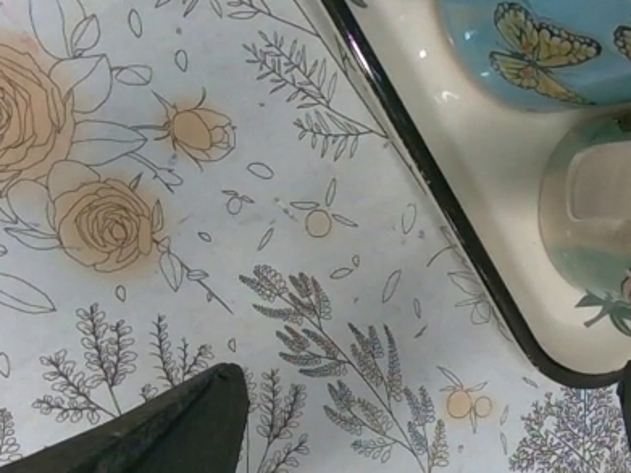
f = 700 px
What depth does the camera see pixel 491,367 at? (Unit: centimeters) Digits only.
26.4
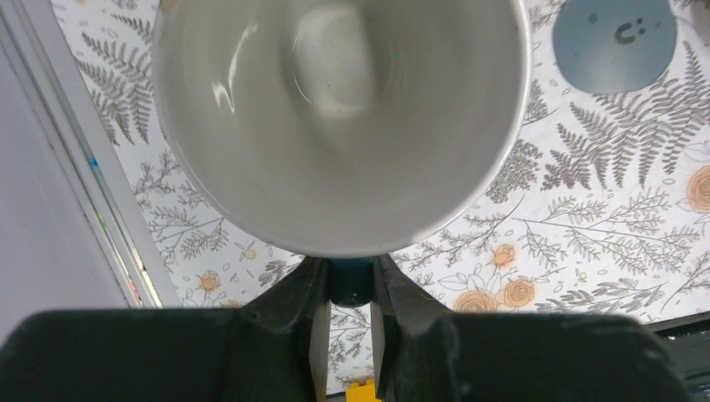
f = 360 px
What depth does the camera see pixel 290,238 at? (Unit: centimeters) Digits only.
9.4
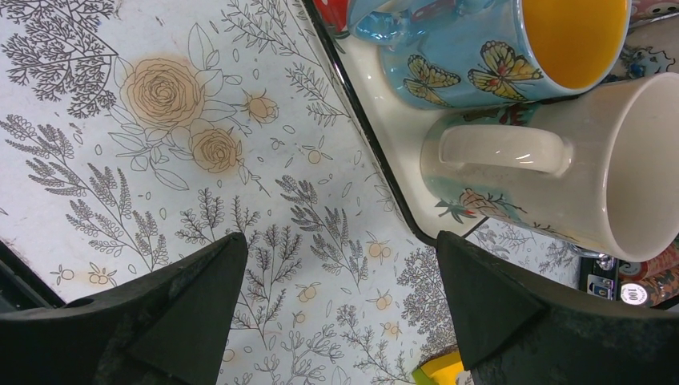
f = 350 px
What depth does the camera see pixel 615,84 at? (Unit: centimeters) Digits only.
16.6
